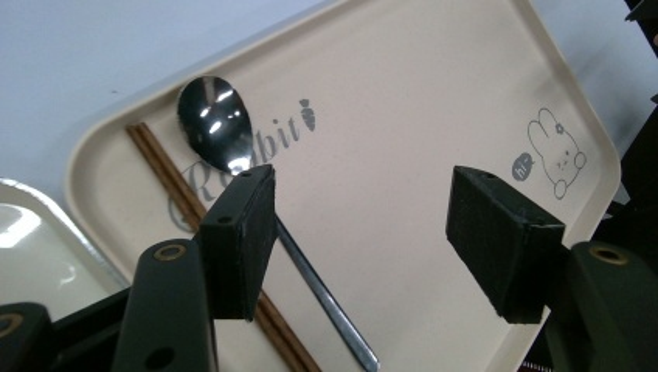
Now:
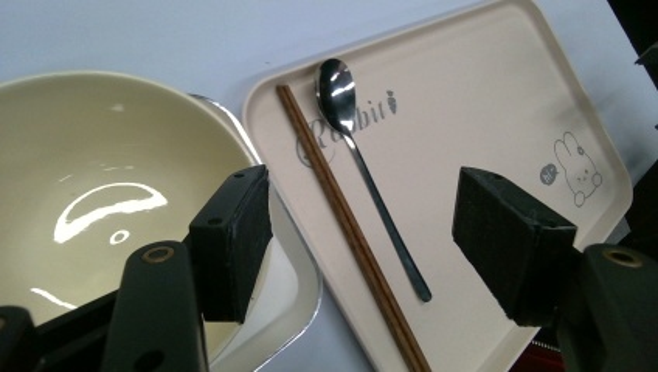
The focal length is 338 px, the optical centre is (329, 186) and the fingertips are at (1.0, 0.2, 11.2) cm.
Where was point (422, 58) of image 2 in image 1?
[348, 45]
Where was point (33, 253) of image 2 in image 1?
out of view
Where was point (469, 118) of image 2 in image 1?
[419, 115]
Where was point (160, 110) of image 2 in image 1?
out of view
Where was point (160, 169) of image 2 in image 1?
out of view
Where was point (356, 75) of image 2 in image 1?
[247, 88]
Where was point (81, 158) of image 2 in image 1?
out of view
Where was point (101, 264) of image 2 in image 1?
out of view
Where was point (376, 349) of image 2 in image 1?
out of view
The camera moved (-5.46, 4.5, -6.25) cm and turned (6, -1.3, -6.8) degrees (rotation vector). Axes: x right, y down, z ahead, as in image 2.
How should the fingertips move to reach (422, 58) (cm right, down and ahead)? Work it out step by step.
Same point in image 1: (348, 45)
Lens distortion: small
With the camera's turn undone = (348, 45) rotated by (-6, 1.3, 6.8) degrees = (369, 88)
Disparity in x = 369 - 422 = -53 px
Pixels from centre = 369 - 329 = 40 px
Depth = (focal length * move right - pixels from centre * move ahead) / disparity = (338 * (-5.46) - 40 * (-6.25)) / (-53) = (-1845.48 - (-250)) / (-53) = -1595.48 / (-53) = 30.1 cm
Right of the camera = (x - centre x) * depth / focal length = (422 - 329) * 30.1 / 338 = 8.3 cm
Down from the camera = (y - centre y) * depth / focal length = (58 - 186) * 30.1 / 338 = -11.4 cm
From the fingertips = (right, down, depth) - fingertips = (8.3, -11.4, 30.1) - (1.0, 0.2, 11.2) = (7.3, -11.6, 18.9) cm
Between the fingers? no
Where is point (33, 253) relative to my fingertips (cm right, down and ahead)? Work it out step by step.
Same point in image 1: out of view, so can't triangulate
Depth by eye: about 15.4 cm
Right of the camera = (x - centre x) * depth / focal length = (33 - 329) * 15.4 / 338 = -13.5 cm
Down from the camera = (y - centre y) * depth / focal length = (253 - 186) * 15.4 / 338 = 3.1 cm
From the fingertips = (right, down, depth) - fingertips = (-13.5, 3.1, 15.4) - (1.0, 0.2, 11.2) = (-14.5, 2.9, 4.2) cm
Between the fingers? no
